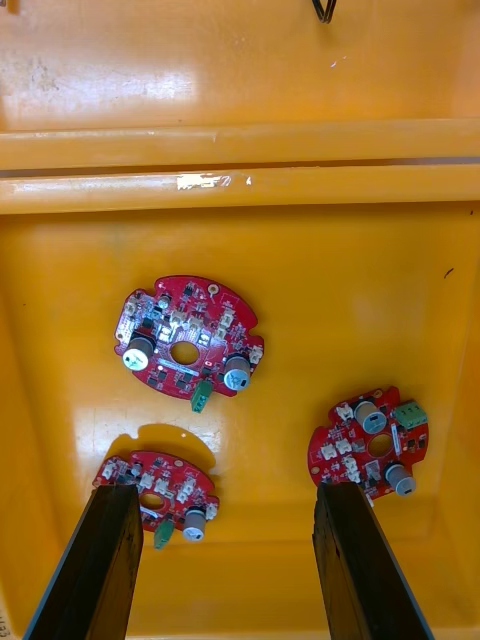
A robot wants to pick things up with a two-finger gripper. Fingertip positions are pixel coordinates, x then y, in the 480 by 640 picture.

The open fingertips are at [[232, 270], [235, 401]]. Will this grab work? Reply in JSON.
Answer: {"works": true}

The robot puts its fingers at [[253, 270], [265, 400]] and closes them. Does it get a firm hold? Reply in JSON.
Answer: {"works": false, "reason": "slips"}

